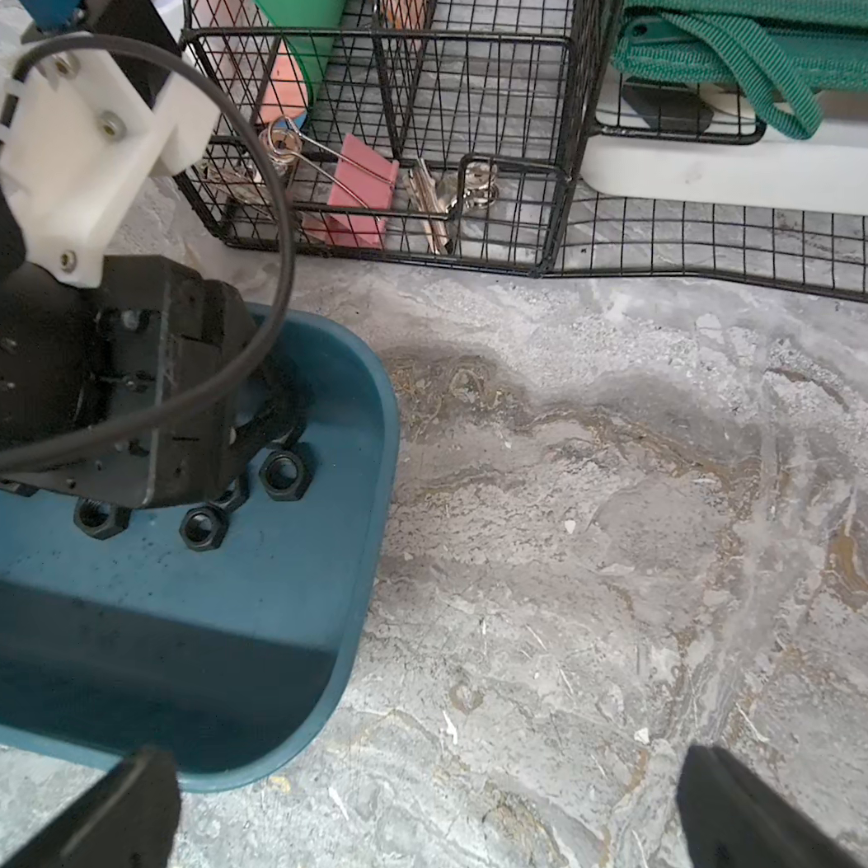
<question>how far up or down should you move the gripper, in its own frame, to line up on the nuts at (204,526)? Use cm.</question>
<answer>It's 5.8 cm down.</answer>
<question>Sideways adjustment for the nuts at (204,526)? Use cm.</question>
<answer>Approximately 11.3 cm to the left.</answer>
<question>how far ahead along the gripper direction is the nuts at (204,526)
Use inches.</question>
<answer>The nuts at (204,526) is 6.4 in ahead.</answer>
